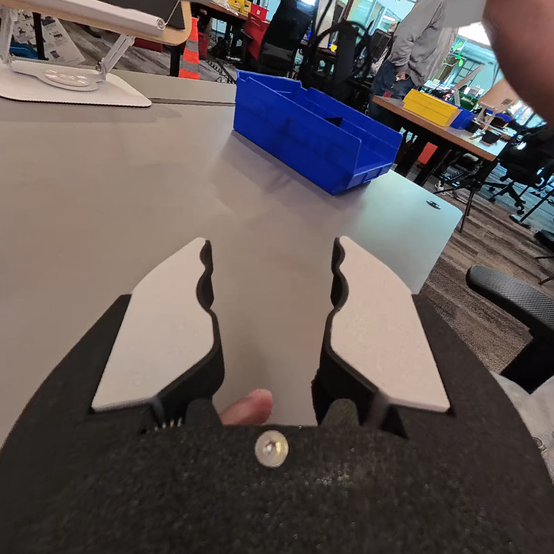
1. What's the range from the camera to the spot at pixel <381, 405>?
6.4 cm from the camera.
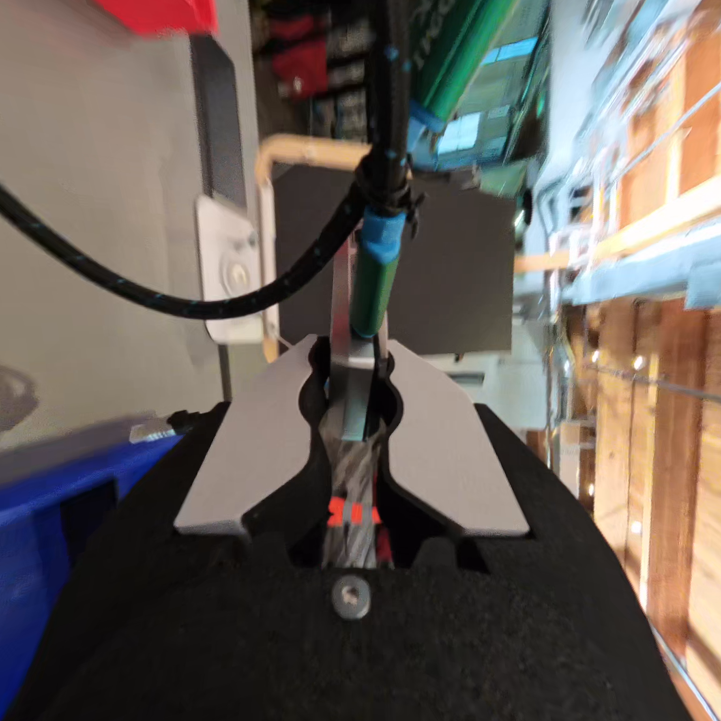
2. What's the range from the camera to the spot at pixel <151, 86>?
42.9 cm from the camera.
